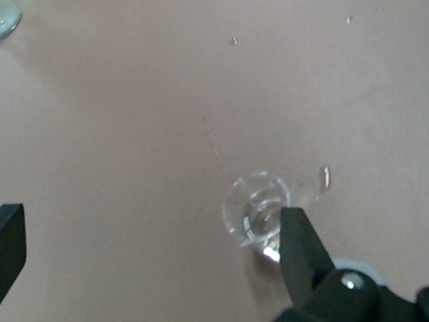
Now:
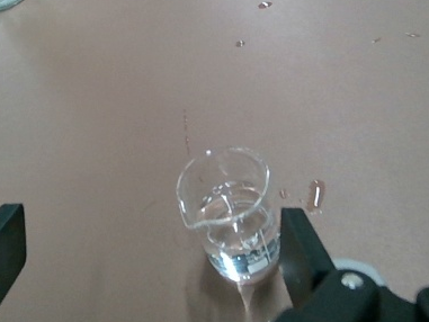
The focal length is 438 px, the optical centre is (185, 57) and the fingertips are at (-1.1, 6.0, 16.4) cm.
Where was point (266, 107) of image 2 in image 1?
[270, 103]
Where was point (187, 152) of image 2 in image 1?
[215, 158]
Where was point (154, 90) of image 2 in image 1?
[172, 102]
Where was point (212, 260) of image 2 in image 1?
[259, 252]
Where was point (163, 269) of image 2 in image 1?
[222, 266]
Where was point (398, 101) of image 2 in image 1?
[376, 80]
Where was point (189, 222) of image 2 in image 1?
[232, 222]
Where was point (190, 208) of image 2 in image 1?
[232, 211]
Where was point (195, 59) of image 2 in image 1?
[198, 63]
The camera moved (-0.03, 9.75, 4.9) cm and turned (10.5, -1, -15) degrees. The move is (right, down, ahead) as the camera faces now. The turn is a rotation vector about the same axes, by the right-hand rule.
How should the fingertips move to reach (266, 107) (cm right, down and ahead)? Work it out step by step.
In image 1: (270, 103)
Lens distortion: small
With the camera's turn undone = (270, 103) rotated by (-10.5, 1, 15) degrees = (255, 209)
Disparity in y = 209 - 107 = 102 px
Pixels from centre = 209 - 57 = 152 px
Depth = (focal length * move down - pixels from centre * move ahead) / disparity = (438 * 9.75 - 152 * 4.9) / 102 = (4270.5 - 744.8) / 102 = 3525.7 / 102 = 34.6 cm
Right of the camera = (x - centre x) * depth / focal length = (266 - 185) * 34.6 / 438 = 6.4 cm
Down from the camera = (y - centre y) * depth / focal length = (107 - 57) * 34.6 / 438 = 3.9 cm
From the fingertips = (right, down, depth) - fingertips = (6.4, 3.9, 34.6) - (-1.1, 6.0, 16.4) = (7.5, -2.1, 18.2) cm
Between the fingers? no
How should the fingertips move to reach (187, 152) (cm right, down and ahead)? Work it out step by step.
In image 1: (215, 158)
Lens distortion: small
With the camera's turn undone = (215, 158) rotated by (-10.5, 1, 15) degrees = (185, 252)
Disparity in y = 252 - 152 = 100 px
Pixels from centre = 252 - 57 = 195 px
Depth = (focal length * move down - pixels from centre * move ahead) / disparity = (438 * 9.75 - 195 * 4.9) / 100 = (4270.5 - 955.5) / 100 = 3315 / 100 = 33.1 cm
Right of the camera = (x - centre x) * depth / focal length = (187 - 185) * 33.1 / 438 = 0.2 cm
Down from the camera = (y - centre y) * depth / focal length = (152 - 57) * 33.1 / 438 = 7.2 cm
From the fingertips = (right, down, depth) - fingertips = (0.2, 7.2, 33.1) - (-1.1, 6.0, 16.4) = (1.3, 1.2, 16.7) cm
Between the fingers? no
